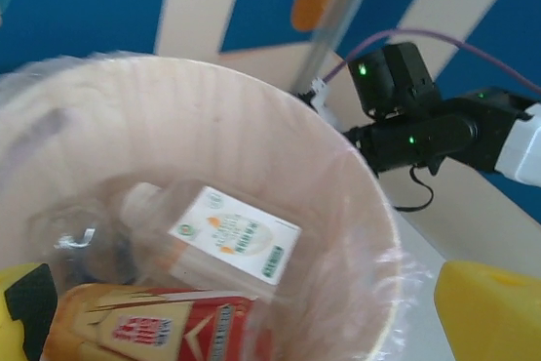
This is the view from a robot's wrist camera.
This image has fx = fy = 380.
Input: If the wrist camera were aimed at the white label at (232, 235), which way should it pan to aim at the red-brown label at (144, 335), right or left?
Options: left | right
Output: left
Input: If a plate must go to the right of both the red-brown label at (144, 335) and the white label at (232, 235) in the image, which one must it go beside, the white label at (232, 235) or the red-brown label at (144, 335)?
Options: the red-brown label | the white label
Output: the white label
